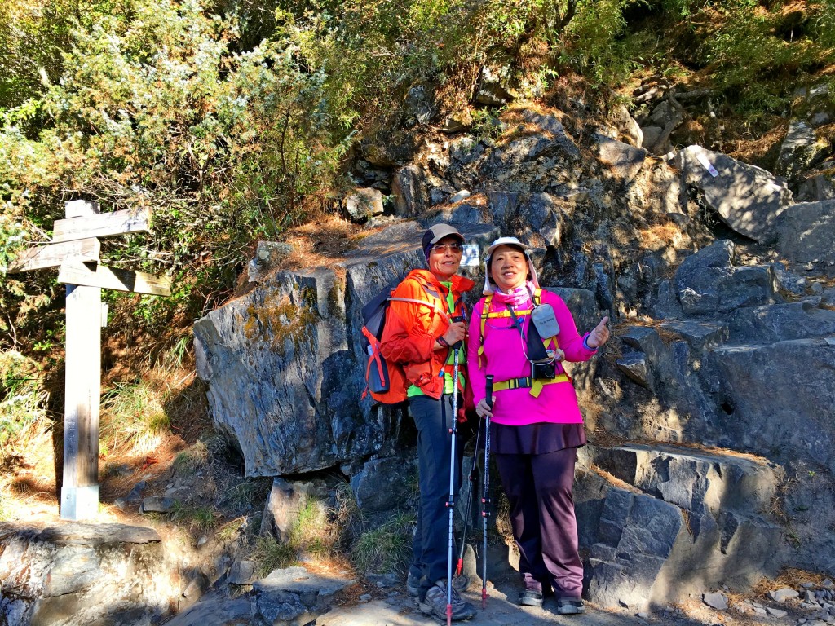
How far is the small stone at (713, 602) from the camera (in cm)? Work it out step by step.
Opposite edges: (702, 600), (728, 600)
Physical size: about 21.0 cm
Apparent size = 728 - 702 = 26 px
Focal length: about 570 px
Distance from the camera = focal length * physical size / apparent size = 570 * 21.0 / 26 = 460.4 cm
